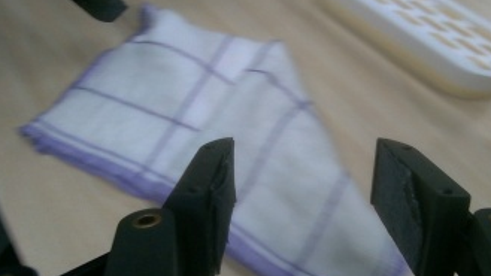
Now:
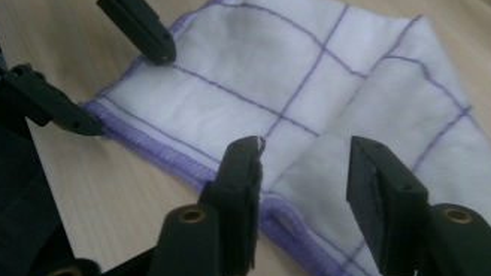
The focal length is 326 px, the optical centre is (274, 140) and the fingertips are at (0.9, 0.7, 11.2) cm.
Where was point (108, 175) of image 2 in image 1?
[45, 182]
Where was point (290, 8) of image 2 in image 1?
[181, 42]
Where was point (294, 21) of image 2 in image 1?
[185, 51]
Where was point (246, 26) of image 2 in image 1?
[151, 57]
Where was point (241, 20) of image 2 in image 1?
[146, 53]
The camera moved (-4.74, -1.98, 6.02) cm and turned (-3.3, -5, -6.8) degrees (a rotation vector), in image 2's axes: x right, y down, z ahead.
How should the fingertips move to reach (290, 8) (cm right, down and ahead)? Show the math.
In image 1: (181, 42)
Lens distortion: small
Corrected for the turn = (181, 42) rotated by (3.3, 5, 6.8) degrees = (223, 15)
Parallax in x = 223 - 290 = -67 px
Pixels from centre = 223 - 274 = -51 px
Depth = (focal length * move right - pixels from centre * move ahead) / parallax = (326 * (-4.74) - (-51) * 6.02) / (-67) = (-1545.24 - (-307.02)) / (-67) = -1238.22 / (-67) = 18.5 cm
Right of the camera = (x - centre x) * depth / focal length = (290 - 274) * 18.5 / 326 = 0.9 cm
Down from the camera = (y - centre y) * depth / focal length = (8 - 140) * 18.5 / 326 = -7.5 cm
Offset = (right, down, depth) - fingertips = (0.9, -7.5, 18.5) - (0.9, 0.7, 11.2) = (0.0, -8.2, 7.3) cm
Would closing now pinch that exact spot? no
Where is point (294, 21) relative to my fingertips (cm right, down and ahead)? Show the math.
In image 1: (185, 51)
Lens distortion: small
Corrected for the turn = (185, 51) rotated by (3.3, 5, 6.8) degrees = (226, 24)
Parallax in x = 226 - 294 = -68 px
Pixels from centre = 226 - 274 = -48 px
Depth = (focal length * move right - pixels from centre * move ahead) / parallax = (326 * (-4.74) - (-48) * 6.02) / (-68) = (-1545.24 - (-288.96)) / (-68) = -1256.28 / (-68) = 18.5 cm
Right of the camera = (x - centre x) * depth / focal length = (294 - 274) * 18.5 / 326 = 1.1 cm
Down from the camera = (y - centre y) * depth / focal length = (21 - 140) * 18.5 / 326 = -6.8 cm
Offset = (right, down, depth) - fingertips = (1.1, -6.8, 18.5) - (0.9, 0.7, 11.2) = (0.2, -7.5, 7.3) cm
Would closing now pinch that exact spot? no
